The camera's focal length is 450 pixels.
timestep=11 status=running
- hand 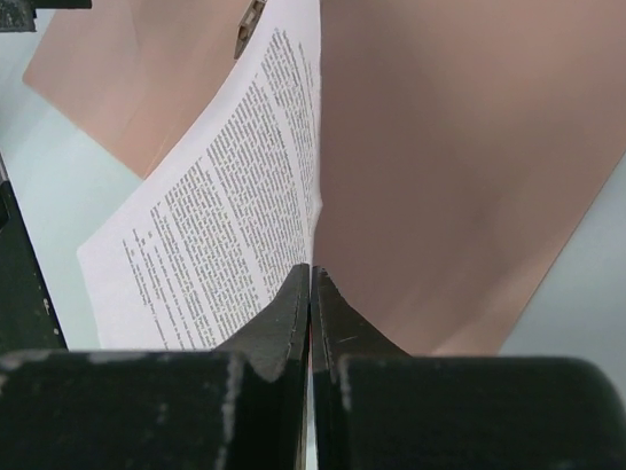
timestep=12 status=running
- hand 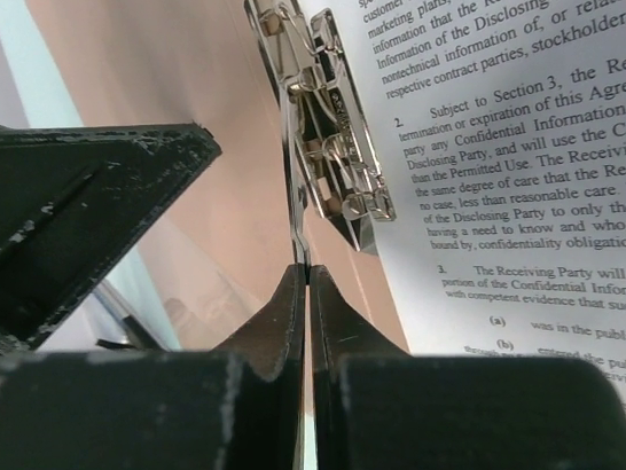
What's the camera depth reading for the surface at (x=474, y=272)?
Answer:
14.0 centimetres
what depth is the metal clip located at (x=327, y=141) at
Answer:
15.4 centimetres
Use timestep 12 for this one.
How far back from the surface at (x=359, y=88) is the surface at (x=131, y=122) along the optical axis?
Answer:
14.6 centimetres
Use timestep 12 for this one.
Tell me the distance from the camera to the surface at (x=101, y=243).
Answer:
13.6 centimetres
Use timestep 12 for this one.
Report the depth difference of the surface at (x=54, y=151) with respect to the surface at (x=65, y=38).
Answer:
-18.2 centimetres
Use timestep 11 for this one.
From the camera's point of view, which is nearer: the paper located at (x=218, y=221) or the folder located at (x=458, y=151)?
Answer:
the folder
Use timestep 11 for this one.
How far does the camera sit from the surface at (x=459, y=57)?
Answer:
22.0 centimetres
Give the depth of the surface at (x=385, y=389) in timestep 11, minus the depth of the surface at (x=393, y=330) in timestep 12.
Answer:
-14.8 centimetres
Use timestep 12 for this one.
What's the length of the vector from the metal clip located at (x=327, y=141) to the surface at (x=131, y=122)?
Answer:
18.3 centimetres
